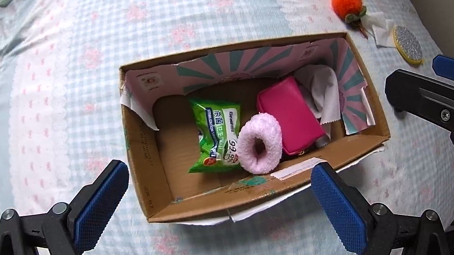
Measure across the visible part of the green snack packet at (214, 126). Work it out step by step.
Actual size ≈ 9.3 cm
Opposite edges: (214, 101), (214, 172)
Size in the image = 172 − 101 = 71 px
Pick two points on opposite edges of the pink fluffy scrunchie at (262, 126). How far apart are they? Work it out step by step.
Actual size ≈ 5.4 cm
Opposite edges: (237, 143), (282, 143)
Size in the image = 282 − 237 = 45 px
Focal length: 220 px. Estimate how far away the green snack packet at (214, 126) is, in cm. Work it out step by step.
Depth = focal length × actual size / size in the image = 220 × 9.3 / 71 = 28.8 cm
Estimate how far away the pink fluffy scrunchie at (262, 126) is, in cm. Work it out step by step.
Depth = focal length × actual size / size in the image = 220 × 5.4 / 45 = 26.4 cm
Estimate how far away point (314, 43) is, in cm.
27.6
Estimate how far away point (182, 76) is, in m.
0.273
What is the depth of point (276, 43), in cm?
26.0
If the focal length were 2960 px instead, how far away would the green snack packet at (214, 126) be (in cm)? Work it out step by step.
Depth = focal length × actual size / size in the image = 2960 × 9.3 / 71 = 387.7 cm
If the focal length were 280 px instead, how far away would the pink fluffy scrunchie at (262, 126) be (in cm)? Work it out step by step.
Depth = focal length × actual size / size in the image = 280 × 5.4 / 45 = 33.6 cm
